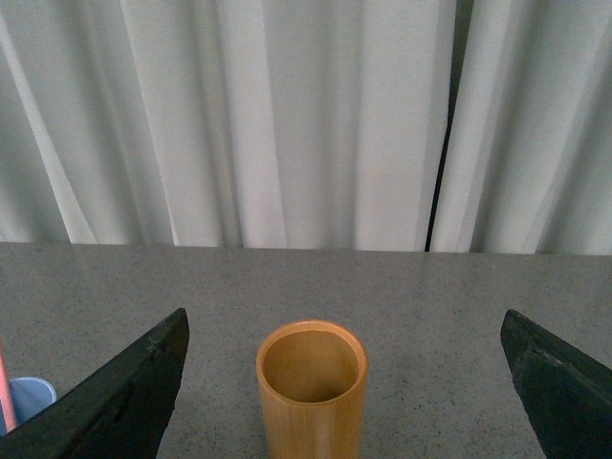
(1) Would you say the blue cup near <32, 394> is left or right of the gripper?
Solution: left
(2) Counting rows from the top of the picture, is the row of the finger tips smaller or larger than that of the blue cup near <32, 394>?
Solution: smaller
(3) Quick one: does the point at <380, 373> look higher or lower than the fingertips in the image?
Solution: lower
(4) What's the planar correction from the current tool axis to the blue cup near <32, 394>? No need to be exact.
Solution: 22 cm left and 19 cm down
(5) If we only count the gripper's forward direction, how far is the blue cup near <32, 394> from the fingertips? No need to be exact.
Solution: approximately 12 cm
